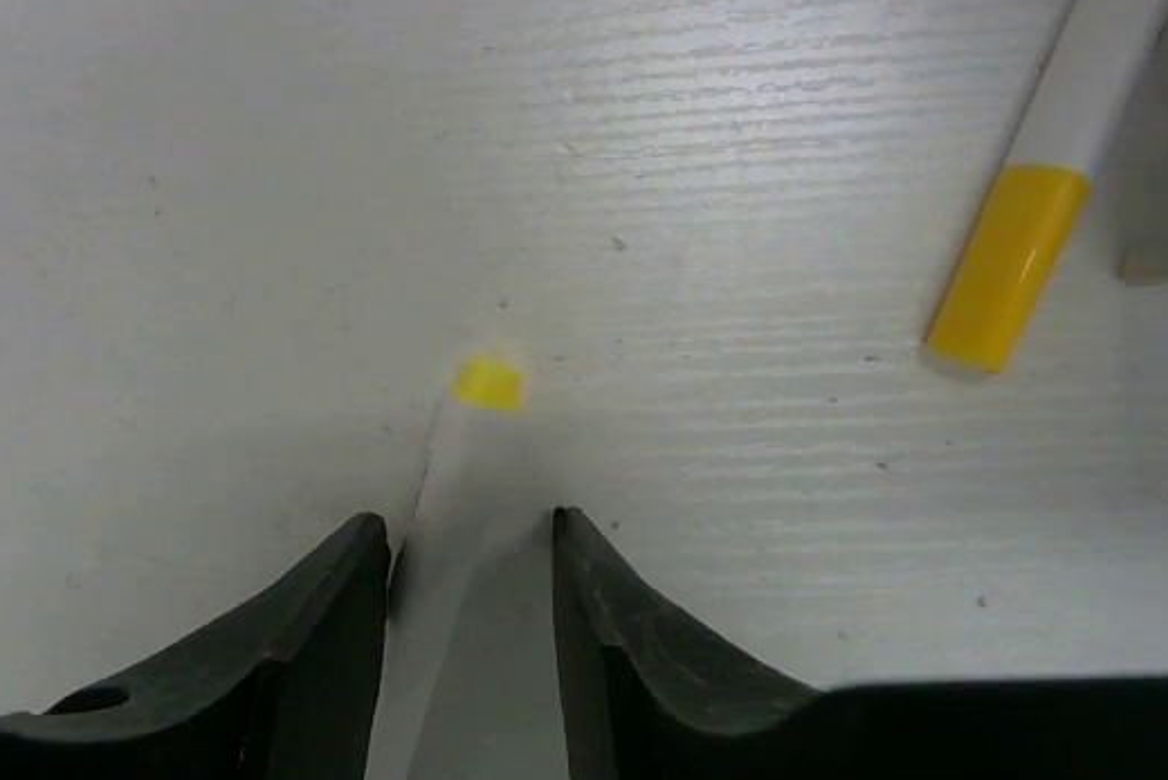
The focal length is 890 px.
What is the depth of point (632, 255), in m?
0.145
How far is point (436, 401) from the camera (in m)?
0.151
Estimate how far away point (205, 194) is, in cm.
15.1
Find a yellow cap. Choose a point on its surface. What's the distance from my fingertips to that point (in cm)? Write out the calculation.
Where the fingertips would meet: at (469, 530), depth ~ 14.9 cm
Yellow cap: at (1032, 205), depth ~ 13.1 cm
Forward = object depth - fingertip depth = 13.1 - 14.9 = -1.8 cm
Right of the fingertips ~ 8.4 cm
Down from the fingertips ~ -5.0 cm
Straight-line distance = sqrt(forward**2 + right**2 + down**2) = sqrt((-1.8)**2 + 8.4**2 + (-5.0)**2) = 9.9 cm
